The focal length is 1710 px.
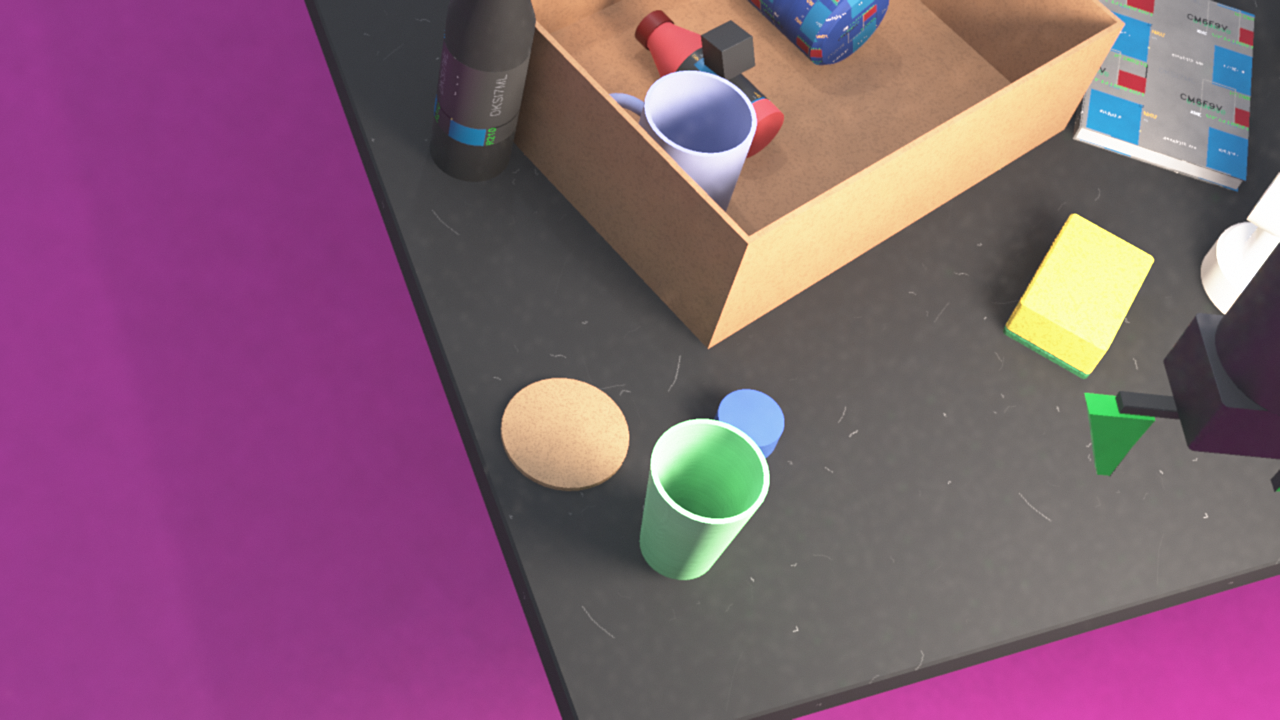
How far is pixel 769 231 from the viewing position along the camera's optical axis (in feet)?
3.650

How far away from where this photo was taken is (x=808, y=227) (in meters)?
1.156

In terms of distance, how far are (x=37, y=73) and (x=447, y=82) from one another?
3.493ft

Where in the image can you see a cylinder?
[753,417]

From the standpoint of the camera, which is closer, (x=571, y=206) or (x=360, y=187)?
(x=571, y=206)

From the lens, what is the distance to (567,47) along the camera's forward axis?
1336 millimetres

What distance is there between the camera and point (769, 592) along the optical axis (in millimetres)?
1099

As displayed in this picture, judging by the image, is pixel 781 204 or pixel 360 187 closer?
pixel 781 204

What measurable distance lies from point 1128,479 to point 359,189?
3.666 ft

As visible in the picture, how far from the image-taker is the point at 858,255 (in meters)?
1.274

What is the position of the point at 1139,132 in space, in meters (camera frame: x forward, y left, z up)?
(1.387, -0.406, 0.185)

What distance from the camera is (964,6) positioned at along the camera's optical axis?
4.625 feet

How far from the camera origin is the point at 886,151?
4.390ft

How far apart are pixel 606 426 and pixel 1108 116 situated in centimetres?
53.4

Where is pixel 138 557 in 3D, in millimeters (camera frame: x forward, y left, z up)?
(1723, 507, -199)

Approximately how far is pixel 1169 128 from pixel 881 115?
0.801 feet

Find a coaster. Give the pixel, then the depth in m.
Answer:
(564, 434), 1.132 m

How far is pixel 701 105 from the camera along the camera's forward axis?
1239 mm
